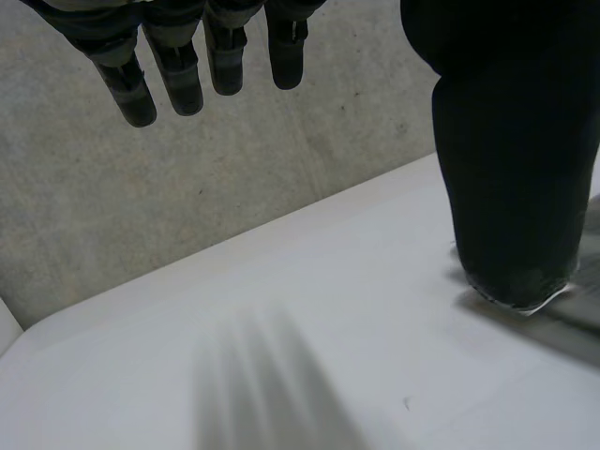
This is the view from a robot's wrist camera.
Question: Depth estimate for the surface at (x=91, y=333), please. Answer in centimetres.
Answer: About 47.6 cm.

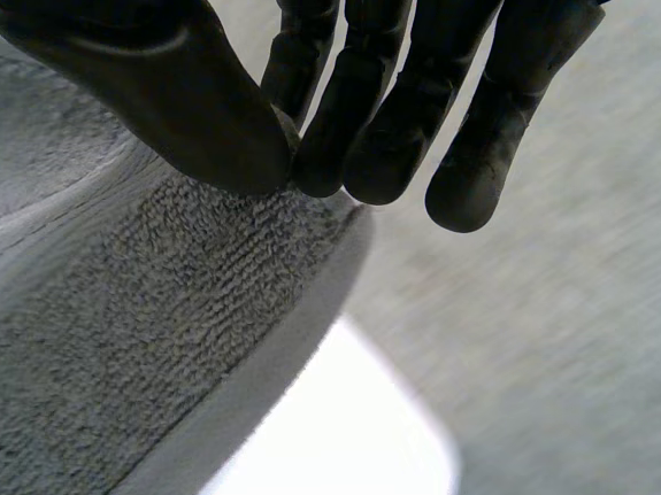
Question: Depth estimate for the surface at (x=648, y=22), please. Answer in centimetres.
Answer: About 47.6 cm.

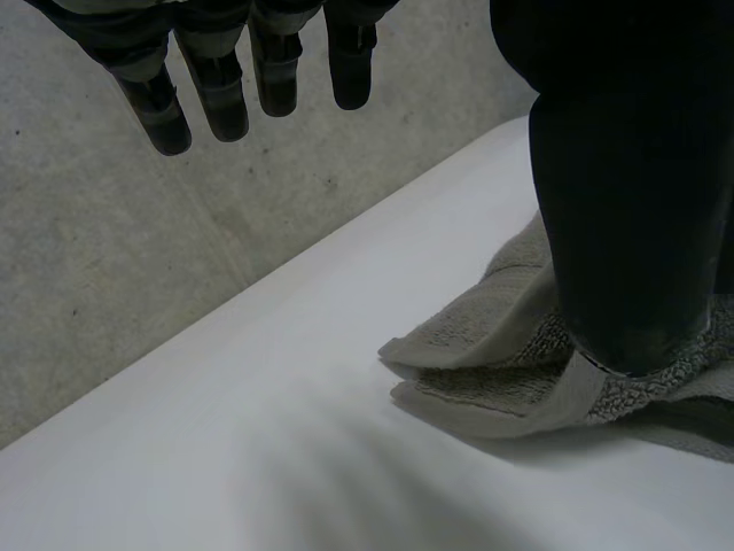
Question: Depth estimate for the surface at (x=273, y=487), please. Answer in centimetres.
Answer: About 26.9 cm.

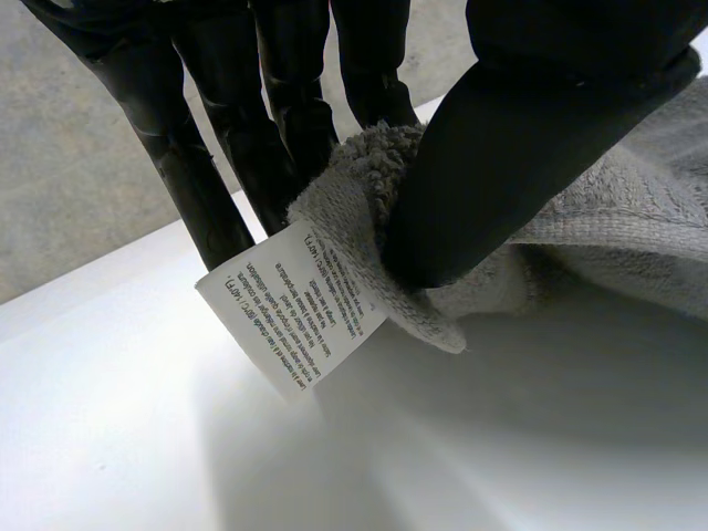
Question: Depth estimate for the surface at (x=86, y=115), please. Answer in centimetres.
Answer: About 55.2 cm.

